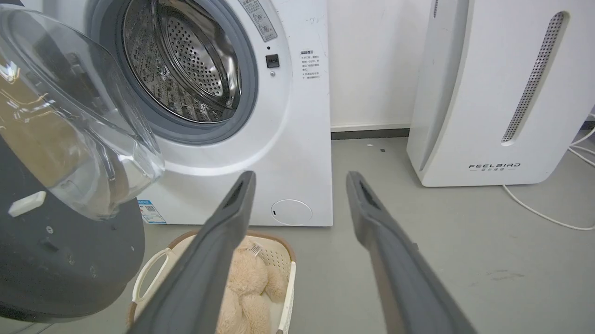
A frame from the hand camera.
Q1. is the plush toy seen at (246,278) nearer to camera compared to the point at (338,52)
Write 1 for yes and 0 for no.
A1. 1

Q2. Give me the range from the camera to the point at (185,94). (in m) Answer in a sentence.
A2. It's roughly 0.793 m from the lens.

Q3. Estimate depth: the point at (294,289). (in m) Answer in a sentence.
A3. I'd say 0.551 m.

